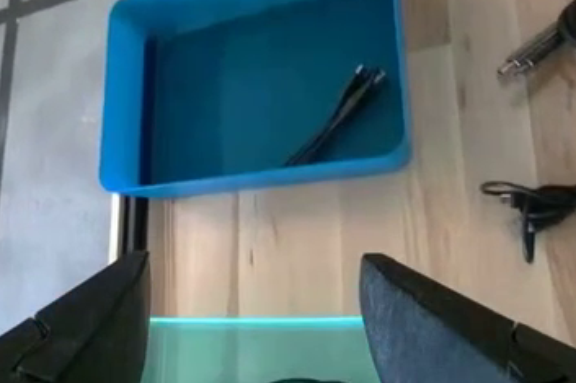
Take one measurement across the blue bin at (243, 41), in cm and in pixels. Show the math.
Physical size ≈ 25.7 cm
Edge pixels: (106, 74), (401, 40)
Size in the image = √((401 - 106)² + (74 - 40)²) = 297 px
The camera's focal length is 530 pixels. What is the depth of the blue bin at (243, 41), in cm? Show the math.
Depth = focal length × physical size / size in the image = 530 × 25.7 / 297 = 45.9 cm
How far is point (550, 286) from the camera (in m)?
0.336
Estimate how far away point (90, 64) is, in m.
1.927
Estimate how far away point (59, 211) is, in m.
1.826
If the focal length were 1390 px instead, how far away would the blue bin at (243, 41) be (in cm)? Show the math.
Depth = focal length × physical size / size in the image = 1390 × 25.7 / 297 = 120.3 cm
